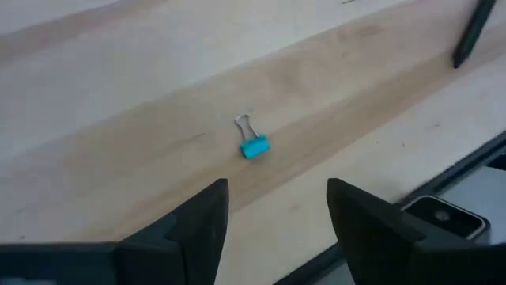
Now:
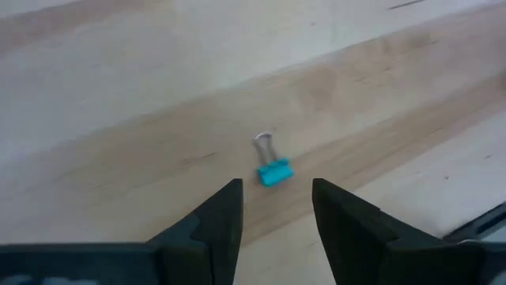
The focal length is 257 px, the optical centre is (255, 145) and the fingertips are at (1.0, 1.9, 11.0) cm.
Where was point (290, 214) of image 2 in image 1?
[271, 182]
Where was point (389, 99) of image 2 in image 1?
[347, 80]
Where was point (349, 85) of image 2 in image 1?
[311, 70]
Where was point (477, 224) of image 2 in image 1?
[434, 184]
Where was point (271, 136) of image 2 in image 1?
[249, 116]
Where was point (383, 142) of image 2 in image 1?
[345, 117]
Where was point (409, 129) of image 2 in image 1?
[367, 105]
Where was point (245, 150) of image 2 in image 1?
[228, 129]
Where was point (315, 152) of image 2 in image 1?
[287, 128]
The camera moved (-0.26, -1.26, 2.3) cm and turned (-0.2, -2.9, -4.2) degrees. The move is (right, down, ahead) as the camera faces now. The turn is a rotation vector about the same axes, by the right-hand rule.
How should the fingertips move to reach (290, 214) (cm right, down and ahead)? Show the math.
Same point in image 1: (271, 182)
Lens distortion: small
Without the rotation = (271, 182) rotated by (0.2, 2.9, 4.2) degrees = (281, 183)
Disparity in y = 183 - 214 = -31 px
Pixels from centre = 183 - 145 = 38 px
Depth = (focal length · move down - pixels from centre · move ahead) / disparity = (257 · (-1.26) - 38 · 2.3) / (-31) = (-323.82 - 87.4) / (-31) = -411.22 / (-31) = 13.3 cm
Right of the camera = (x - centre x) · depth / focal length = (290 - 255) · 13.3 / 257 = 1.8 cm
Down from the camera = (y - centre y) · depth / focal length = (214 - 145) · 13.3 / 257 = 3.6 cm
From the fingertips = (right, down, depth) - fingertips = (1.8, 3.6, 13.3) - (1.0, 1.9, 11.0) = (0.8, 1.7, 2.3) cm
Between the fingers? no
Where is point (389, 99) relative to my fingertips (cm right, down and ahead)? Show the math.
Same point in image 1: (347, 80)
Lens distortion: small
Without the rotation = (347, 80) rotated by (0.2, 2.9, 4.2) degrees = (367, 85)
Disparity in x = 367 - 389 = -22 px
Pixels from centre = 367 - 255 = 112 px
Depth = (focal length · move right - pixels from centre · move ahead) / disparity = (257 · (-0.26) - 112 · 2.3) / (-22) = (-66.82 - 257.6) / (-22) = -324.42 / (-22) = 14.7 cm
Right of the camera = (x - centre x) · depth / focal length = (389 - 255) · 14.7 / 257 = 7.7 cm
Down from the camera = (y - centre y) · depth / focal length = (99 - 145) · 14.7 / 257 = -2.6 cm
From the fingertips = (right, down, depth) - fingertips = (7.7, -2.6, 14.7) - (1.0, 1.9, 11.0) = (6.7, -4.5, 3.7) cm
Between the fingers? no
